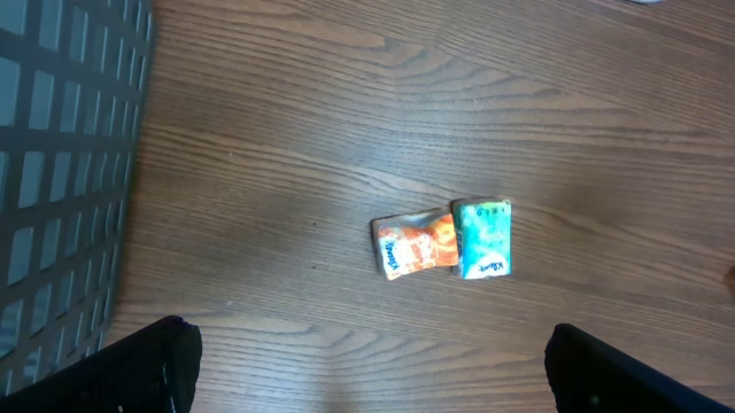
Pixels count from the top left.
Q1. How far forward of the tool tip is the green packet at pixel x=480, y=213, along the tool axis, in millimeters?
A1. The forward distance from the fingertips along the gripper's pointing direction to the green packet at pixel x=480, y=213 is 241 mm.

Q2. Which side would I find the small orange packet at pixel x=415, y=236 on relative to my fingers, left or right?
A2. To line up with the small orange packet at pixel x=415, y=236, the gripper must shift right.

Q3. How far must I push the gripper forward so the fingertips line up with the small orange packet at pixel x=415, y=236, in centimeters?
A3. In the gripper's forward direction, the gap from the tips to the small orange packet at pixel x=415, y=236 measures 22.4 cm.

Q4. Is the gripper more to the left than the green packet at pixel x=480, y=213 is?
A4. Yes.

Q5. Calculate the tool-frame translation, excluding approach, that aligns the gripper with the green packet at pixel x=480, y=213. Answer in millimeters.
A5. In the end effector's frame, pointing the fingers straight at the green packet at pixel x=480, y=213 calls for a shift of 104 mm to the right and 87 mm down.

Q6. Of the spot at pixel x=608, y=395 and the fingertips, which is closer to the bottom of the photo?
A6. The spot at pixel x=608, y=395 is closer to the bottom edge than the fingertips.

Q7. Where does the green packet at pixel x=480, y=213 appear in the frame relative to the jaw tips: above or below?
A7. In the frame, the green packet at pixel x=480, y=213 is above the jaw tips.

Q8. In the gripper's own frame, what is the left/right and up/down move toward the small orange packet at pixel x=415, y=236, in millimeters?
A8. The sideways and vertical offset from the gripper's axis to the small orange packet at pixel x=415, y=236 is 42 mm to the right and 102 mm down.

